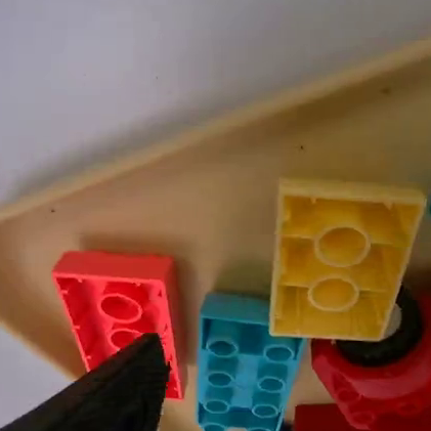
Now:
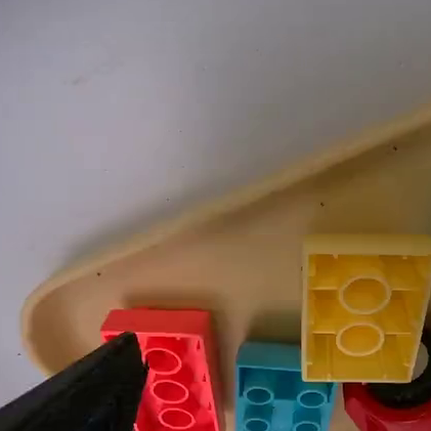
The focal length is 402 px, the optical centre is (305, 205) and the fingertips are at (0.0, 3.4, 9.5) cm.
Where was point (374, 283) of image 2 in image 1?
[353, 233]
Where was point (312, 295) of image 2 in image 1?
[286, 243]
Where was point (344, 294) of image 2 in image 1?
[320, 244]
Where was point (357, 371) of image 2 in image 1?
[328, 327]
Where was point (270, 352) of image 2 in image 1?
[238, 305]
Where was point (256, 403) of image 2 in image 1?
[219, 356]
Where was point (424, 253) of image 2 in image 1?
[410, 202]
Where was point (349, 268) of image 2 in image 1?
[327, 216]
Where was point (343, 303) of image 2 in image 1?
[319, 254]
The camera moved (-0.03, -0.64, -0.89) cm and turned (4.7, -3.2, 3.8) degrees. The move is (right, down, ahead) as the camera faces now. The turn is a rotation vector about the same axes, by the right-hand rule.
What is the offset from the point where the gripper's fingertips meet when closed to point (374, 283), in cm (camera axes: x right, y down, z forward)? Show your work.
Same point in image 1: (353, 233)
Lens distortion: small
Without the rotation = (353, 233) rotated by (-4.7, 3.2, -3.8) degrees = (379, 263)
Shift in y = 263 − 283 = -20 px
Pixels from centre = 263 − 205 = 58 px
Depth = (focal length × move down − pixels from centre × move ahead) ÷ shift = (402 × (-0.64) − 58 × (-0.89)) ÷ (-20) = (-257.28 − (-51.62)) ÷ (-20) = -205.66 ÷ (-20) = 10.3 cm
Right of the camera = (x − centre x) × depth ÷ focal length = (374 − 305) × 10.3 ÷ 402 = 1.8 cm
Down from the camera = (y − centre y) × depth ÷ focal length = (283 − 205) × 10.3 ÷ 402 = 2.0 cm
Offset = (right, down, depth) − fingertips = (1.8, 2.0, 10.3) − (0.0, 3.4, 9.5) = (1.8, -1.4, 0.8) cm
Between the fingers? maybe
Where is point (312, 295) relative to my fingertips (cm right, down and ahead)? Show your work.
Same point in image 1: (286, 243)
Lens distortion: small
Without the rotation = (286, 243) rotated by (-4.7, 3.2, -3.8) degrees = (312, 277)
Shift in y = 277 − 295 = -18 px
Pixels from centre = 277 − 205 = 72 px
Depth = (focal length × move down − pixels from centre × move ahead) ÷ shift = (402 × (-0.64) − 72 × (-0.89)) ÷ (-18) = (-257.28 − (-64.08)) ÷ (-18) = -193.2 ÷ (-18) = 10.7 cm
Right of the camera = (x − centre x) × depth ÷ focal length = (312 − 305) × 10.7 ÷ 402 = 0.2 cm
Down from the camera = (y − centre y) × depth ÷ focal length = (295 − 205) × 10.7 ÷ 402 = 2.4 cm
Offset = (right, down, depth) − fingertips = (0.2, 2.4, 10.7) − (0.0, 3.4, 9.5) = (0.2, -1.0, 1.2) cm
Between the fingers? no
